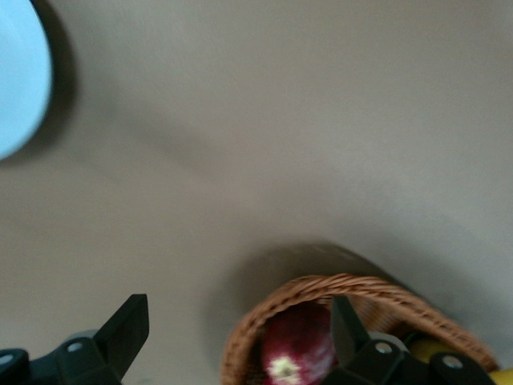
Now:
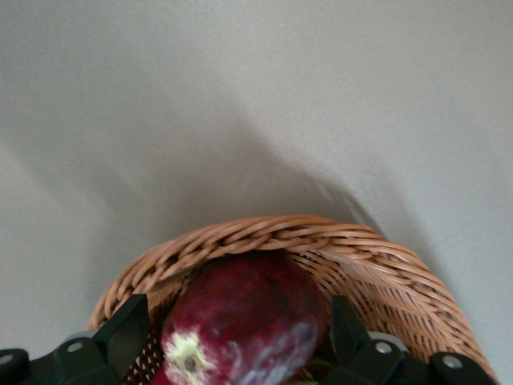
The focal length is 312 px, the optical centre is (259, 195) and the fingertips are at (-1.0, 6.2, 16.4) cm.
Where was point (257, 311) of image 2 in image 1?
[309, 335]
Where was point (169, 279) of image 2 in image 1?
[253, 333]
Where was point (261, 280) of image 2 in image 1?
[304, 319]
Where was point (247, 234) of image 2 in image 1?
[285, 299]
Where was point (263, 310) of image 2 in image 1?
[312, 334]
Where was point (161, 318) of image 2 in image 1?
[254, 353]
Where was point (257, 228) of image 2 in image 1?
[289, 294]
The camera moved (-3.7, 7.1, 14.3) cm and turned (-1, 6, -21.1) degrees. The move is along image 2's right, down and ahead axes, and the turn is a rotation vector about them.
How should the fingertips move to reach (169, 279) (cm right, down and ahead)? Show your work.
Match in image 1: (253, 333)
Lens distortion: small
With the camera's turn undone = (253, 333) rotated by (1, -6, 21.1) degrees = (172, 311)
Parallax in y = 311 - 279 = 32 px
Pixels from centre = 311 - 195 = 116 px
Depth = (focal length · move down - pixels from centre · move ahead) / parallax = (312 · 7.1 - 116 · 14.3) / 32 = (2215.2 - 1658.8) / 32 = 556.4 / 32 = 17.4 cm
Right of the camera = (x - centre x) · depth / focal length = (169 - 259) · 17.4 / 312 = -5.0 cm
Down from the camera = (y - centre y) · depth / focal length = (279 - 195) · 17.4 / 312 = 4.7 cm
From the fingertips = (right, down, depth) - fingertips = (-5.0, 4.7, 17.4) - (-1.0, 6.2, 16.4) = (-4.0, -1.5, 1.0) cm
Would closing now pinch that exact spot? maybe
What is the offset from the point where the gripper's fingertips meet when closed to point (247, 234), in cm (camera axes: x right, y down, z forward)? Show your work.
Match in image 1: (285, 299)
Lens distortion: small
With the camera's turn undone = (285, 299) rotated by (1, -6, 21.1) degrees = (215, 290)
Parallax in y = 290 - 234 = 56 px
Pixels from centre = 290 - 195 = 95 px
Depth = (focal length · move down - pixels from centre · move ahead) / parallax = (312 · 7.1 - 95 · 14.3) / 56 = (2215.2 - 1358.5) / 56 = 856.7 / 56 = 15.3 cm
Right of the camera = (x - centre x) · depth / focal length = (247 - 259) · 15.3 / 312 = -0.6 cm
Down from the camera = (y - centre y) · depth / focal length = (234 - 195) · 15.3 / 312 = 1.9 cm
From the fingertips = (right, down, depth) - fingertips = (-0.6, 1.9, 15.3) - (-1.0, 6.2, 16.4) = (0.4, -4.3, -1.1) cm
Would closing now pinch that exact spot? no
